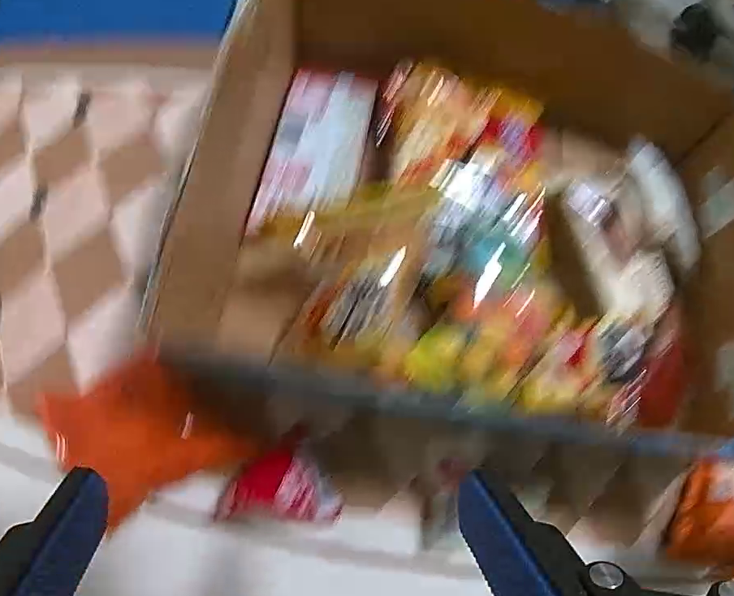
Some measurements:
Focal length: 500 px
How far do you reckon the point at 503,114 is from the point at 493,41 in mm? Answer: 51
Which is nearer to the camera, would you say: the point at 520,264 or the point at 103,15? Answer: point at 520,264
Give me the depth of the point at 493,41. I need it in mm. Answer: 290
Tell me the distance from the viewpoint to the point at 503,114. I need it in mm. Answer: 316
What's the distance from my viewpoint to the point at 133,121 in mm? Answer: 315
